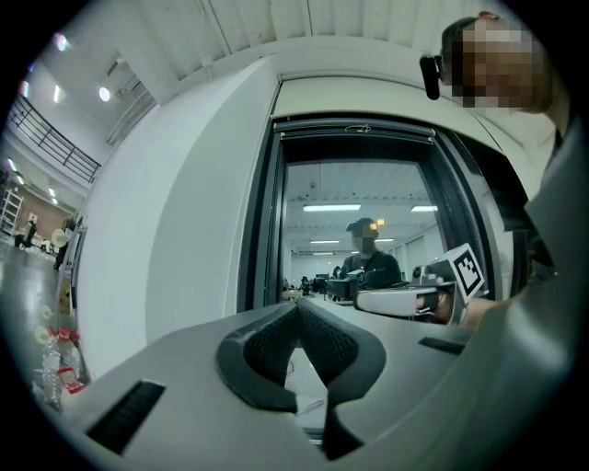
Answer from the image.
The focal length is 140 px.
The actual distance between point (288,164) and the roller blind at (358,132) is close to 37 centimetres.
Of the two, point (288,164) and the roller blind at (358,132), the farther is point (288,164).
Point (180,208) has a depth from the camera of 19 centimetres.
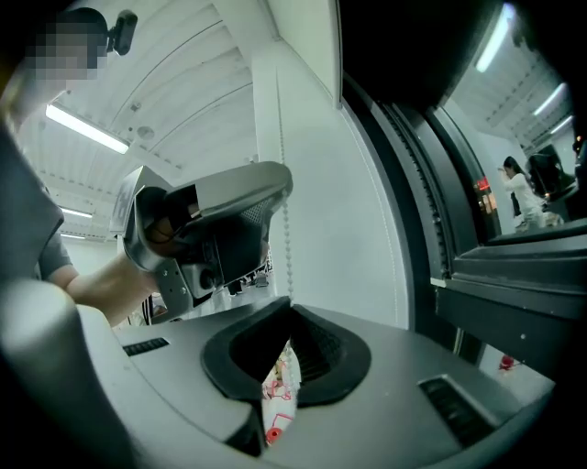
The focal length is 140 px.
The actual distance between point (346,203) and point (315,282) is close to 16 centimetres.
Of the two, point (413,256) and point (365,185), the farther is point (365,185).
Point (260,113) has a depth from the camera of 33 centimetres.
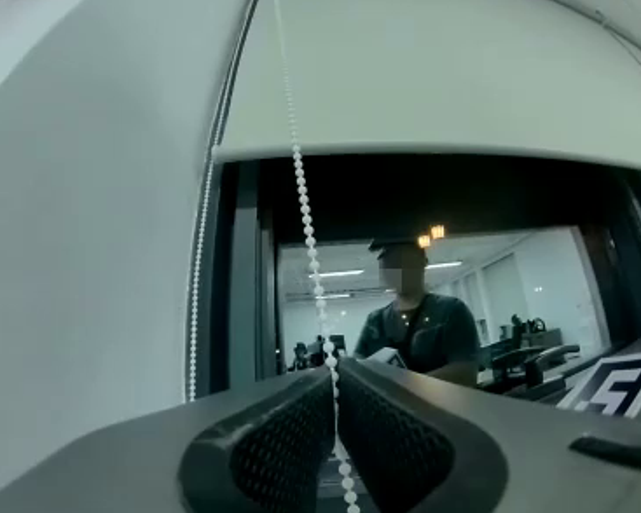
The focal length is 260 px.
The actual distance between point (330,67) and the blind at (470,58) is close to 28 centimetres.
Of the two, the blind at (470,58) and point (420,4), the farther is point (420,4).
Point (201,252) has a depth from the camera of 29 centimetres.
